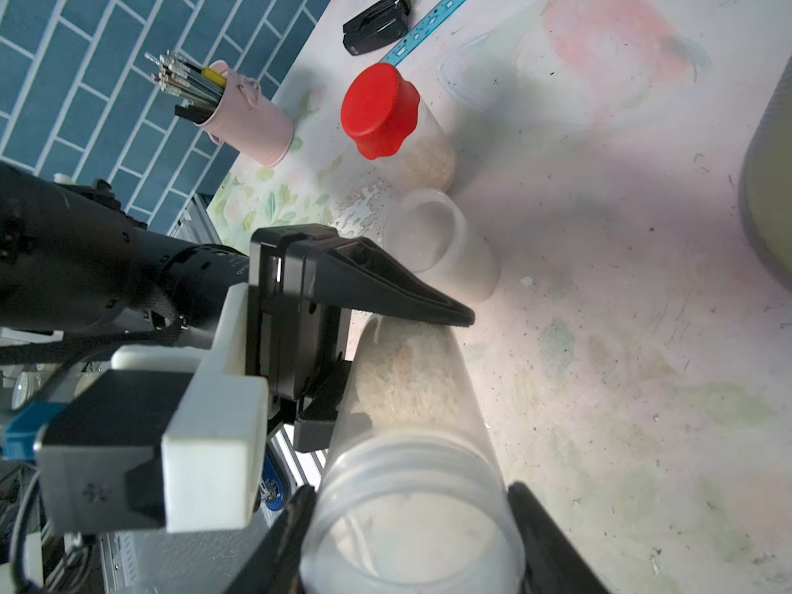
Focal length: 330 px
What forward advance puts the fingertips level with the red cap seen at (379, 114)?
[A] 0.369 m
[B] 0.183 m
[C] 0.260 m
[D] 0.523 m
C
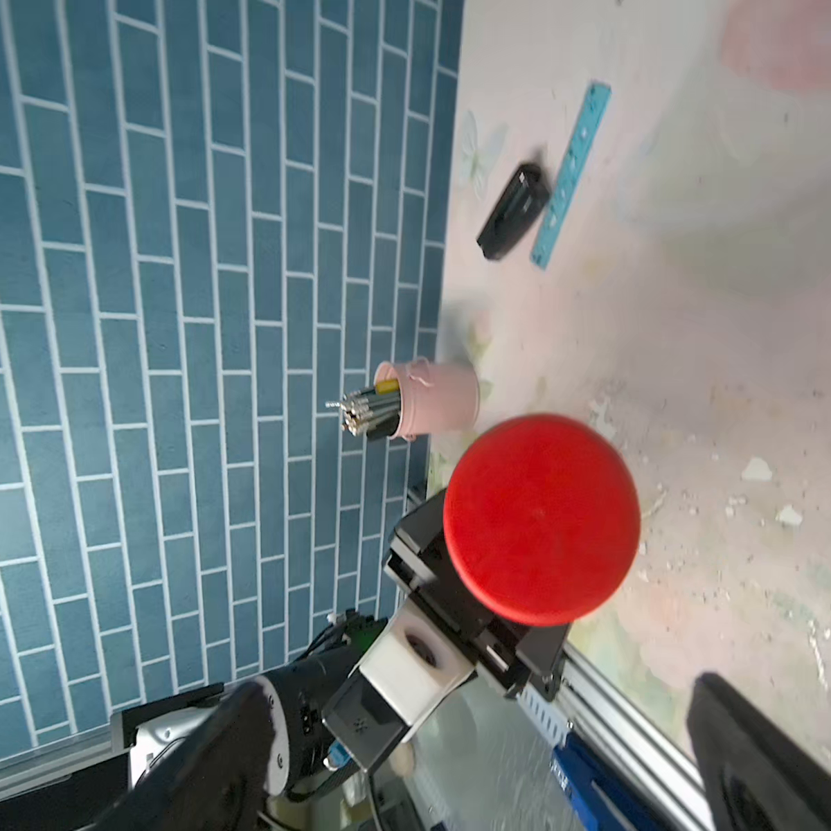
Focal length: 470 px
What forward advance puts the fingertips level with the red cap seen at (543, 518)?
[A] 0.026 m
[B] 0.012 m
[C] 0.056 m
C
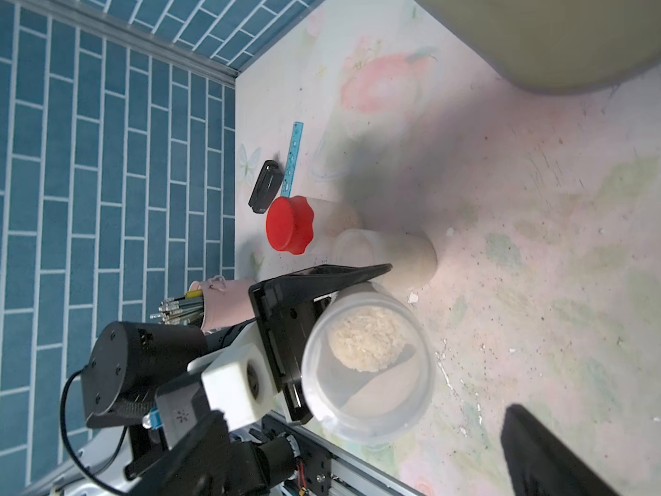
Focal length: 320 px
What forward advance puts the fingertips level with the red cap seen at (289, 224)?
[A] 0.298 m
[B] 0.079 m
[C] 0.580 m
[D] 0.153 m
A
